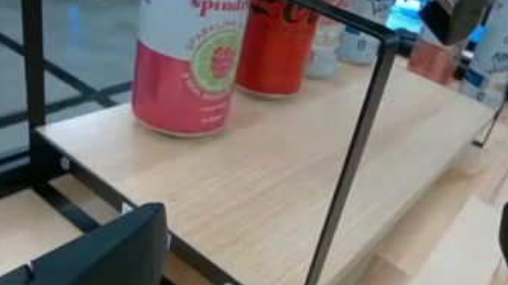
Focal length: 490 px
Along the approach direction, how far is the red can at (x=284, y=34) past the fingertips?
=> ~11.5 in
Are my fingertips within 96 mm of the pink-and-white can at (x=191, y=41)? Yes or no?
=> No
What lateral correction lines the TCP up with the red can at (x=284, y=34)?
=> Left: 0.6 in
